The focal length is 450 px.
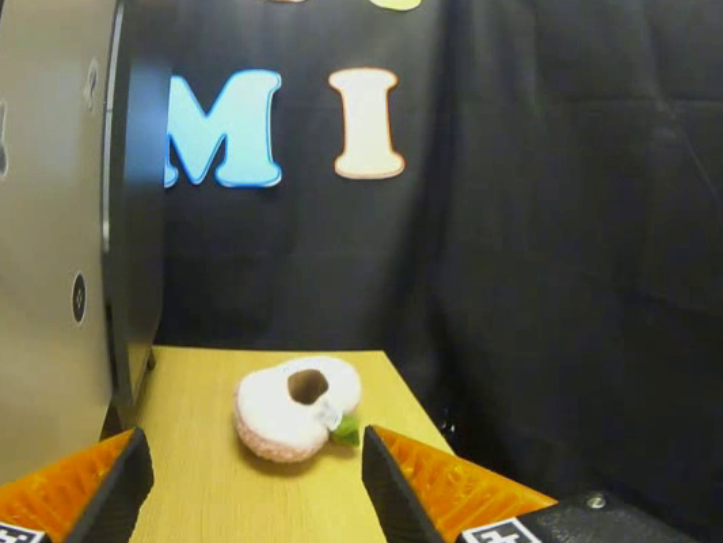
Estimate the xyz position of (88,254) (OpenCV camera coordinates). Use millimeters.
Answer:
(-220, -13, 302)

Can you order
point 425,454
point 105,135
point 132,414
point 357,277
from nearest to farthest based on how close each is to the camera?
point 425,454 → point 105,135 → point 132,414 → point 357,277

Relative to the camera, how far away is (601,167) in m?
0.674

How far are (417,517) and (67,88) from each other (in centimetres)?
30.9

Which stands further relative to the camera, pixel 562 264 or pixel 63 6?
pixel 562 264

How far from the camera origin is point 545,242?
775 mm

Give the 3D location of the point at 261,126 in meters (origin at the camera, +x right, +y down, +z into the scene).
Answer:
(-0.195, -0.334, 0.818)

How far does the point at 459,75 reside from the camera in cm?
93.8

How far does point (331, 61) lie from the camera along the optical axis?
2.867 ft

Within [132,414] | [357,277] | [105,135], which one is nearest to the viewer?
[105,135]

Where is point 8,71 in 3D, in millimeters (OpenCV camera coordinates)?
(-153, -103, 126)

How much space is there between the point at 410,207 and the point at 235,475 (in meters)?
0.704

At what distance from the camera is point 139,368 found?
0.454 metres

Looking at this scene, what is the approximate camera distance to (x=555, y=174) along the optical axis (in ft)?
2.486

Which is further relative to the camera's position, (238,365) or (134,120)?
(238,365)

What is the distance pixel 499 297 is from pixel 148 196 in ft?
2.233

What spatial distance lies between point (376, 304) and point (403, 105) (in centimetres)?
51.5

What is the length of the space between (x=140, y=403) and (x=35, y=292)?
41.3cm

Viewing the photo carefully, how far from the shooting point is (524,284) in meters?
0.810

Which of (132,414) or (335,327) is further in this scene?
(335,327)

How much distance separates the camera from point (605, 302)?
2.190ft

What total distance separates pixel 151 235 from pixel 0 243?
41.8 centimetres

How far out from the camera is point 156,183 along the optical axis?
55.0cm
